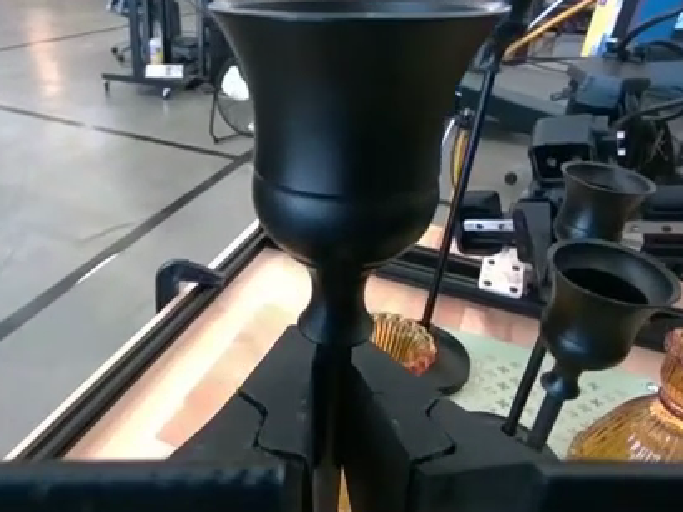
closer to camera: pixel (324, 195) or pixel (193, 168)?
Pixel (324, 195), it seems.
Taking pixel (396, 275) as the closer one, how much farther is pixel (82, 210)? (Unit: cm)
Depth difference is 176.6 centimetres.
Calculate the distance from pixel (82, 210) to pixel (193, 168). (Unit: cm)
About 73.1 centimetres.
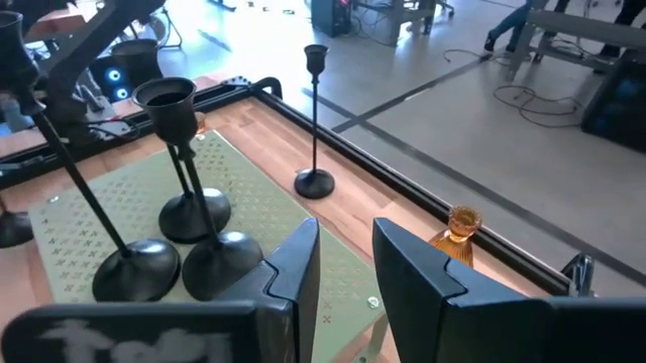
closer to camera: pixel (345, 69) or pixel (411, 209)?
Pixel (411, 209), it seems.
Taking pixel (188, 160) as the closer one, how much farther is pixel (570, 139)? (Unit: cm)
Depth difference is 196.4 centimetres.
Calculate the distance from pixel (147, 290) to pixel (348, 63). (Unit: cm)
About 310.7 centimetres.
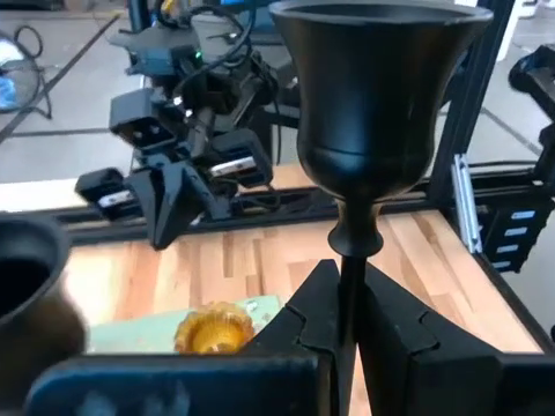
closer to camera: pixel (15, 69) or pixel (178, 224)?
Pixel (178, 224), it seems.
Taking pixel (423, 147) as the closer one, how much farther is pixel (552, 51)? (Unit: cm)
Depth difference is 62.5 centimetres.
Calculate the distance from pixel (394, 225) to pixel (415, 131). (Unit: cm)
About 55.7 centimetres.
